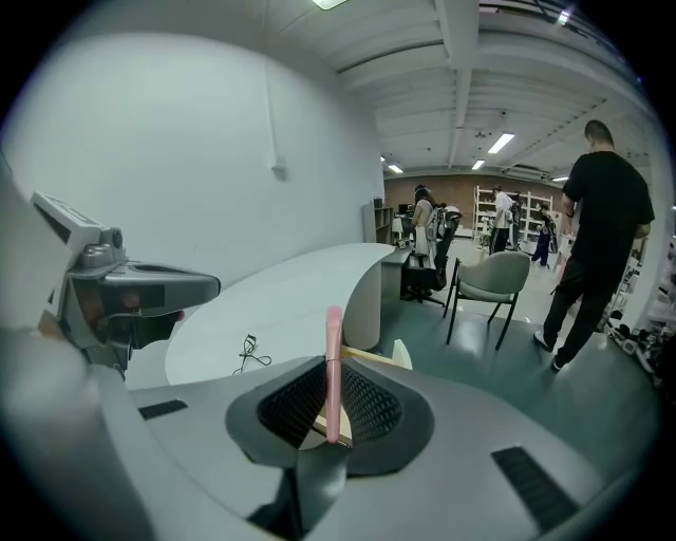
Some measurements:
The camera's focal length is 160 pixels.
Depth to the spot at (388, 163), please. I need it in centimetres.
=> The camera is 405.4 centimetres from the spot at (388, 163).
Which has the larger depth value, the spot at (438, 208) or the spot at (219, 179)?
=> I think the spot at (438, 208).
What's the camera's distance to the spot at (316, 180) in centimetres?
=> Looks like 105.5 centimetres.
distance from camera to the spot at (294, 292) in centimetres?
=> It's 54.9 centimetres away.
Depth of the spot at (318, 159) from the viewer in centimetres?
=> 103.1 centimetres, roughly.
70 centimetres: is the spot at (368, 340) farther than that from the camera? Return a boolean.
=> True
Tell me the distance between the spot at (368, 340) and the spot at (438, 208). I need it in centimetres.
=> Estimated: 185.2 centimetres.
